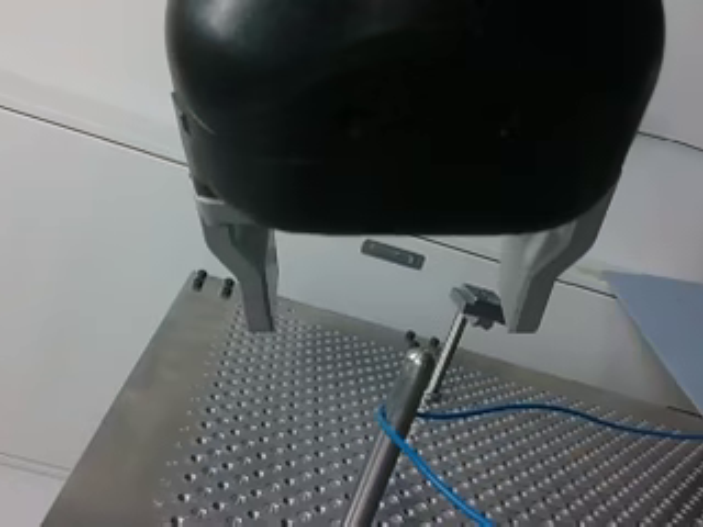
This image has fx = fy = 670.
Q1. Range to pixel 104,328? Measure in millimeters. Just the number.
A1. 1217

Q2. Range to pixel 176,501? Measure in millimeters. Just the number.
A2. 366

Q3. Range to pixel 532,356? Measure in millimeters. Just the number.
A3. 1310

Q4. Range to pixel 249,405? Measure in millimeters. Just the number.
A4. 492

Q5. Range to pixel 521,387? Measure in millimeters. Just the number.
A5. 716

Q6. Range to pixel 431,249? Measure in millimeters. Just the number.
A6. 1204

